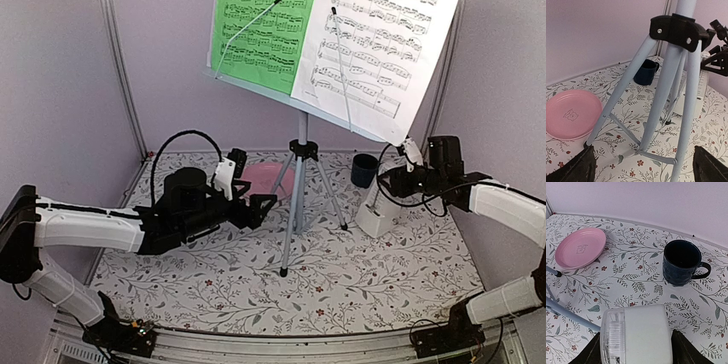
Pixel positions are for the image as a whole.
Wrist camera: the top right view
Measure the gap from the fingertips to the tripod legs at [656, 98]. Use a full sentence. The tripod legs at [656, 98] sits 9.4 centimetres from the gripper's fingertips.
